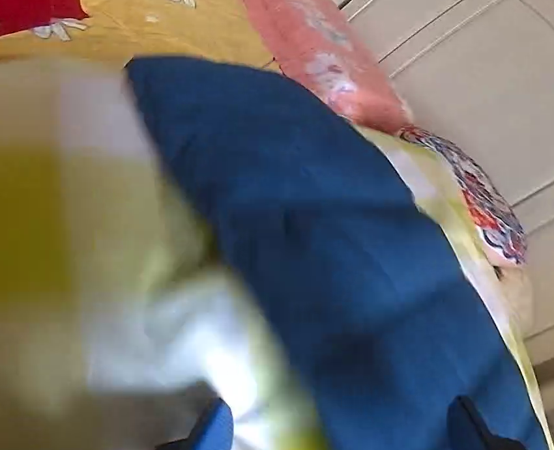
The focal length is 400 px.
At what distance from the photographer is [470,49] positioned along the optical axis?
3.051 feet

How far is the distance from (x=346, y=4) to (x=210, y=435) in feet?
4.658

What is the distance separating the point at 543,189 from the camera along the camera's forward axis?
31.22 inches

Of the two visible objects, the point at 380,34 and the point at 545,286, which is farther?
the point at 380,34

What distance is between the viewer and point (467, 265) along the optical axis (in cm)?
24.4

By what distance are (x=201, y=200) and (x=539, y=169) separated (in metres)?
0.924

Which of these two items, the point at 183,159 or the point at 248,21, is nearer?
the point at 183,159

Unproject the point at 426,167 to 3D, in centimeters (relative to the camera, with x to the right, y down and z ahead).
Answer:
(11.8, -4.9, 30.9)

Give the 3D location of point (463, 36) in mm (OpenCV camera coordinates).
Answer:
(477, -548, 946)

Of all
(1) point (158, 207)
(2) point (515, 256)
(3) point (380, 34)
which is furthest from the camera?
(3) point (380, 34)

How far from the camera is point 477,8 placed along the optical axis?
3.003ft

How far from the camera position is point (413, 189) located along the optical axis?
26.0cm

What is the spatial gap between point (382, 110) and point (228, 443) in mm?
785

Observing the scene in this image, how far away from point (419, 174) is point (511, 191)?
71.7cm

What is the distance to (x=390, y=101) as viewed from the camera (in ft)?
2.767

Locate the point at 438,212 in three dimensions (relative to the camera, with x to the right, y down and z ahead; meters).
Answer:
(0.110, -0.011, 0.262)

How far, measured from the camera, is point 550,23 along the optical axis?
0.773 meters

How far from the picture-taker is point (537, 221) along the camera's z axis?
799mm

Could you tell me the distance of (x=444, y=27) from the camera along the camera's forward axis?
3.233 ft

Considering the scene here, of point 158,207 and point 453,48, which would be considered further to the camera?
point 453,48

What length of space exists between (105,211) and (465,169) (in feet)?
2.468

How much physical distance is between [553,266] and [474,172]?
0.297 metres

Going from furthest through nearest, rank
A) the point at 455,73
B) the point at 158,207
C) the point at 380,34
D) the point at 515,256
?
the point at 380,34, the point at 455,73, the point at 515,256, the point at 158,207
